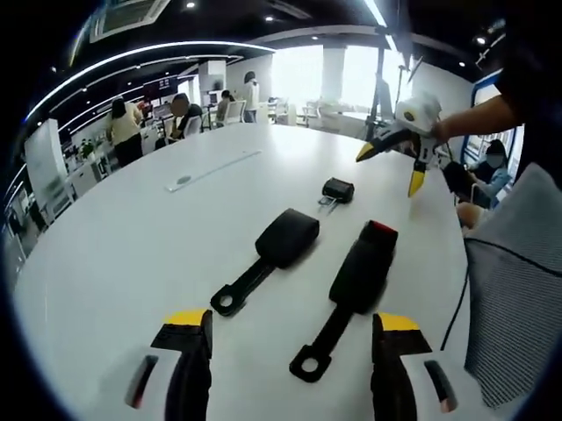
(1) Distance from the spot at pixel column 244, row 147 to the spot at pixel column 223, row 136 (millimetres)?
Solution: About 254 mm apart.
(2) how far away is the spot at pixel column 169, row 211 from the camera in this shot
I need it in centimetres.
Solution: That's 29.6 cm.
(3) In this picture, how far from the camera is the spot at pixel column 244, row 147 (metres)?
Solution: Looks like 0.574 m.
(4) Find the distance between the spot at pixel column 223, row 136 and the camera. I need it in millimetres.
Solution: Depth: 730 mm.
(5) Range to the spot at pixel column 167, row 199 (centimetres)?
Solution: The camera is 32.9 cm from the spot at pixel column 167, row 199.
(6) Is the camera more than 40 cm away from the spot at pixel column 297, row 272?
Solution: Nope
